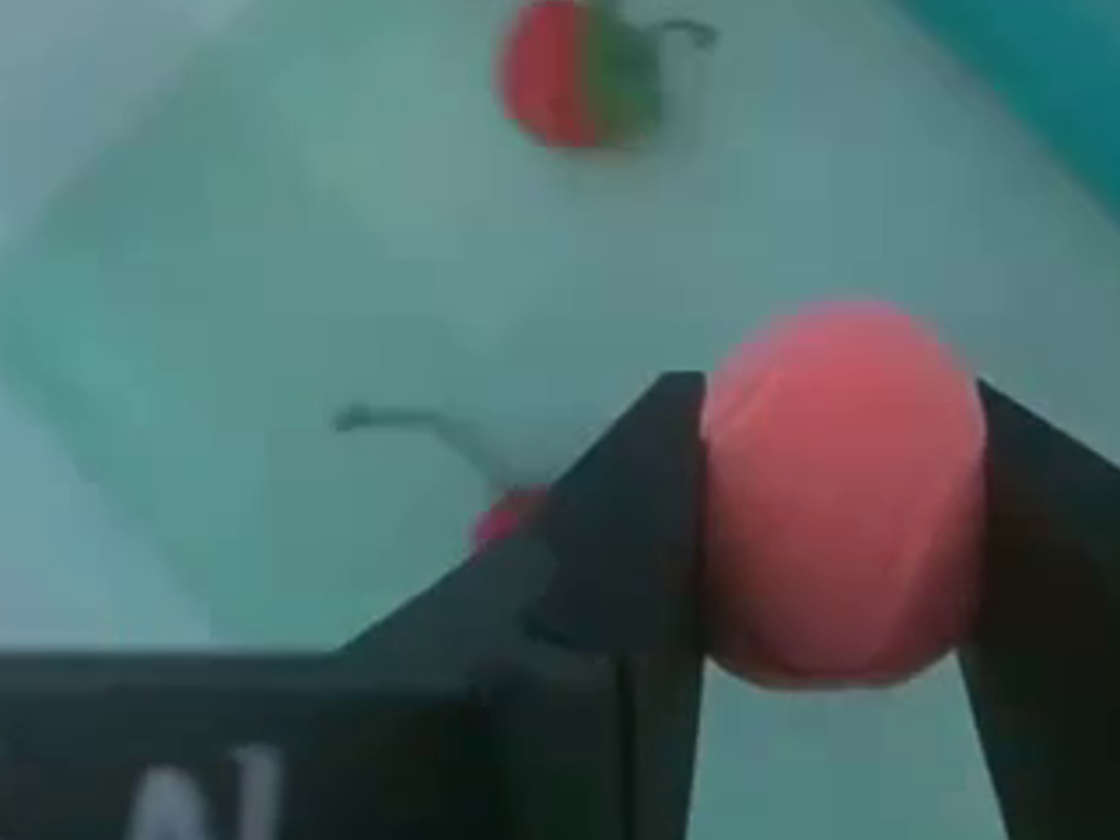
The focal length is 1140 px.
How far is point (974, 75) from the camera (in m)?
0.196
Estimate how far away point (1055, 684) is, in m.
0.076
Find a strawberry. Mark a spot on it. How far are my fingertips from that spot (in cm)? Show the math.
Where the fingertips would meet: pixel (821, 461), depth ≈ 10.9 cm
Strawberry: pixel (579, 68), depth ≈ 19.1 cm
Forward = object depth - fingertip depth = 19.1 - 10.9 = 8.2 cm
Right of the fingertips ≈ -3.3 cm
Down from the fingertips ≈ -5.2 cm
Total distance = sqrt(forward^2 + right^2 + down^2) = sqrt(8.2^2 + (-3.3)^2 + (-5.2)^2) = 10.3 cm
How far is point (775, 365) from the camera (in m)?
0.095
